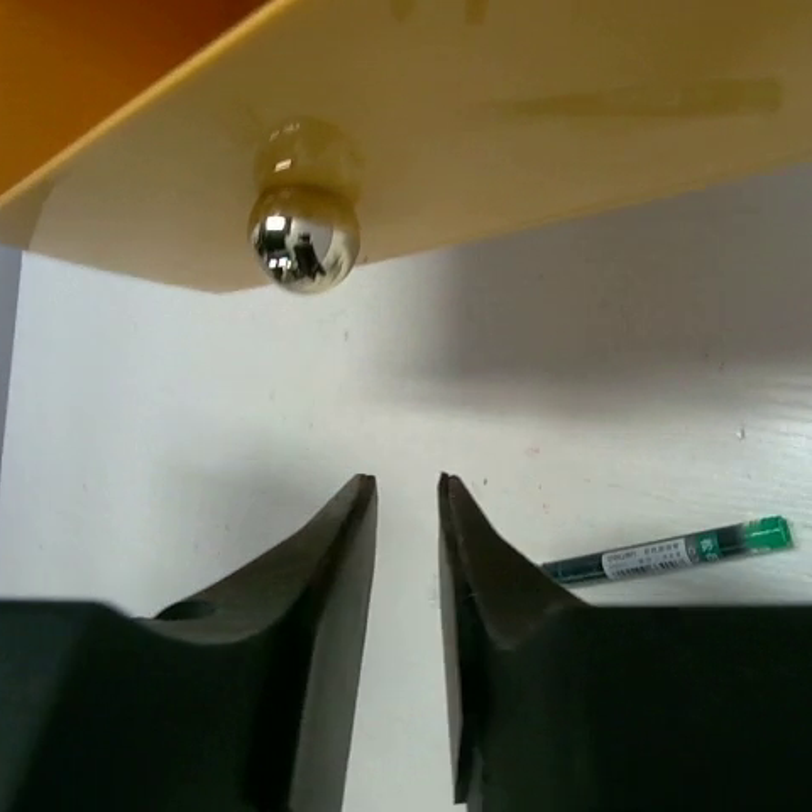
Should the hand be moved left or right to match up with the drawer knob at (303, 237)?
Left.

Is the gripper going to be short of the drawer knob at (303, 237) even after moving 1.6 centimetres in the direction it points? Answer yes or no.
Yes.

